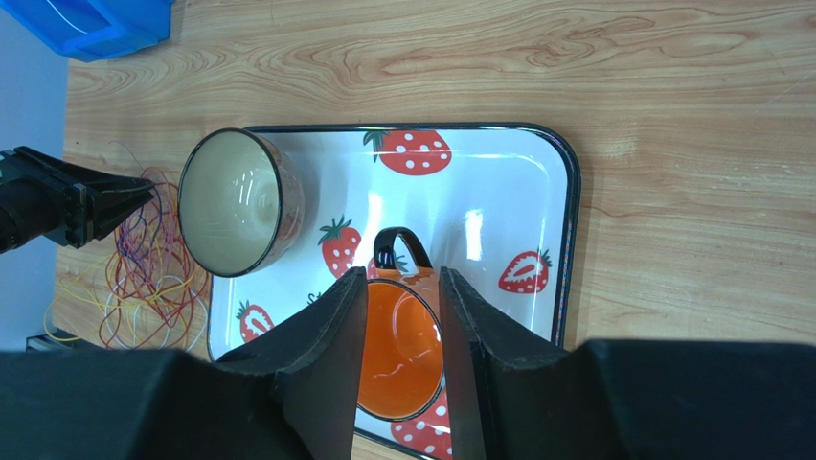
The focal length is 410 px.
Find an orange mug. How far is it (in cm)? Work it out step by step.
Pixel: (400, 378)
Opposite edges: (398, 420), (414, 234)
Span in pixels = √((414 - 398)² + (420 - 234)²) = 187 px
Physical span ≈ 12.5 cm
Depth = focal length · physical span / span in pixels = 410 · 12.5 / 187 = 27.4 cm
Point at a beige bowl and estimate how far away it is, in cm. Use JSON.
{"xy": [238, 186], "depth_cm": 40.6}
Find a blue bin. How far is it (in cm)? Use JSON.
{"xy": [128, 28], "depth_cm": 45.2}
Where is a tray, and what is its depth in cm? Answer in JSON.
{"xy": [486, 198], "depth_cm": 31.8}
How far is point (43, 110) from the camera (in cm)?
64.3
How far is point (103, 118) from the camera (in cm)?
57.0
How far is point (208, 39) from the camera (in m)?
0.47
